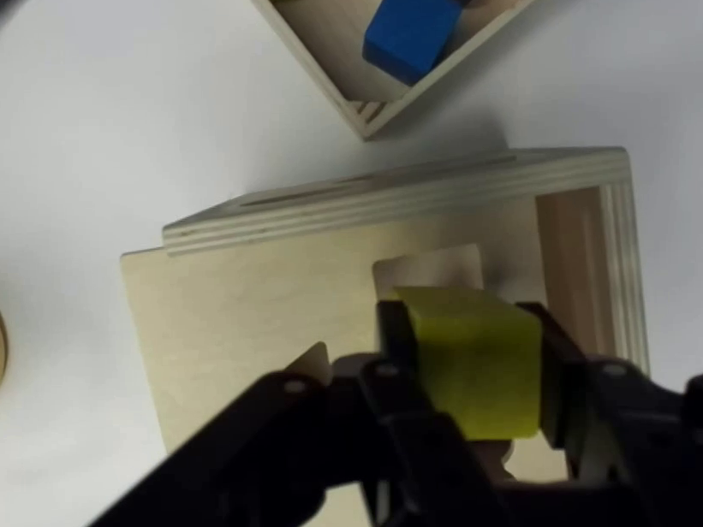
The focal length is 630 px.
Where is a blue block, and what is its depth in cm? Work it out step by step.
Location: (413, 24)
Edges: (377, 12), (444, 47)
Size in the image = sqrt((444 - 377)^2 + (47 - 12)^2) = 76 px
Physical size ≈ 3.0 cm
Distance from the camera = focal length * physical size / size in the image = 630 * 3.0 / 76 = 24.9 cm
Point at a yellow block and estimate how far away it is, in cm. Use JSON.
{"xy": [478, 334], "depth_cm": 14.7}
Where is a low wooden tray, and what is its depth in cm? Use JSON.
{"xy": [318, 22], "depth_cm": 30.8}
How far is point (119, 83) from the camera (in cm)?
31.4
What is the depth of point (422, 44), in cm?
25.2
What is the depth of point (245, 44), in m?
0.310
